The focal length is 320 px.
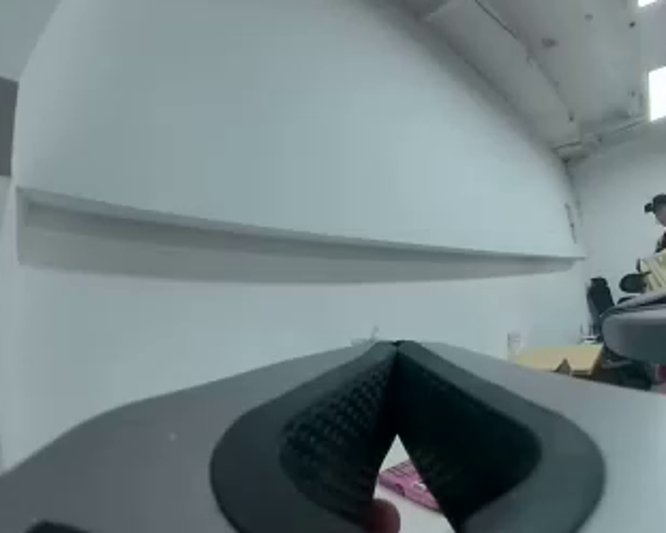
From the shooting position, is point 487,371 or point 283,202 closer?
point 487,371

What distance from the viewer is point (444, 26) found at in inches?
67.25

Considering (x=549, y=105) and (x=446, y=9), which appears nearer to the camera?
(x=446, y=9)

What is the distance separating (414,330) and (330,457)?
4.696ft

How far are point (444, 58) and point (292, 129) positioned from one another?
151.5 centimetres

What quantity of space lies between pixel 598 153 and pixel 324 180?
171.29 inches

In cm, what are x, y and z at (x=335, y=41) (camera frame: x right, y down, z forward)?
(-2.1, -93.3, 114.7)

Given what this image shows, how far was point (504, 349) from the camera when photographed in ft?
6.348

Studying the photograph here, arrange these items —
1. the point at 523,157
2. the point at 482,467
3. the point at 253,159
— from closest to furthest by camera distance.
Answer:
the point at 482,467, the point at 253,159, the point at 523,157

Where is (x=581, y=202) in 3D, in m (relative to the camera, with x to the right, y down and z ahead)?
(3.312, -0.725, 3.490)

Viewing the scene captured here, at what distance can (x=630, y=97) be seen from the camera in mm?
2246

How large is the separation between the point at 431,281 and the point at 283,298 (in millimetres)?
800

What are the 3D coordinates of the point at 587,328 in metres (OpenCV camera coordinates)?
(2.932, 0.893, 3.172)

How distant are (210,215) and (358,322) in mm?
700

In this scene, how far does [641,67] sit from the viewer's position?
1815 mm

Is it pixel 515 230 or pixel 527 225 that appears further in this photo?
pixel 527 225

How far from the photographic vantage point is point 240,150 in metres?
0.865

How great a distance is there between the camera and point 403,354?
0.105 m

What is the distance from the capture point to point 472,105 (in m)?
1.900

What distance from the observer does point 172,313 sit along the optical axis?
87.9cm

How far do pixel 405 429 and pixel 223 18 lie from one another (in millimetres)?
1185

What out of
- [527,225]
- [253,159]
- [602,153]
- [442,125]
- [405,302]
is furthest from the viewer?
[602,153]

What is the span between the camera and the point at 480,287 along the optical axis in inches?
72.89
